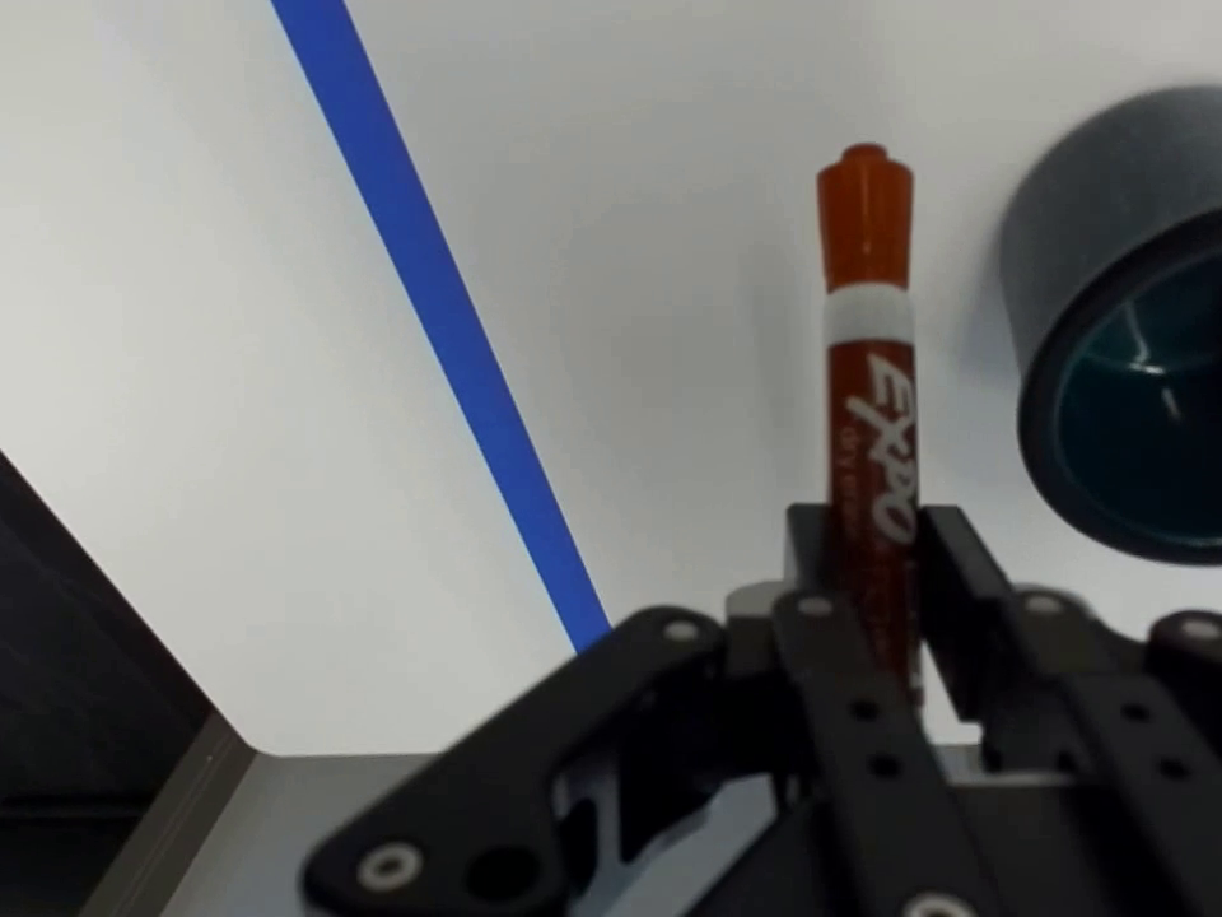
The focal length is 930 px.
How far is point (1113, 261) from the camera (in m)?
0.197
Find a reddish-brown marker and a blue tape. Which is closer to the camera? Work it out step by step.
Reddish-brown marker: pixel (864, 186), depth ≈ 16.3 cm
Blue tape: pixel (441, 301), depth ≈ 34.1 cm
Depths: 16.3 < 34.1
Answer: reddish-brown marker
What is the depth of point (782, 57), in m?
0.272
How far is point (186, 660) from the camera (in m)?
0.508
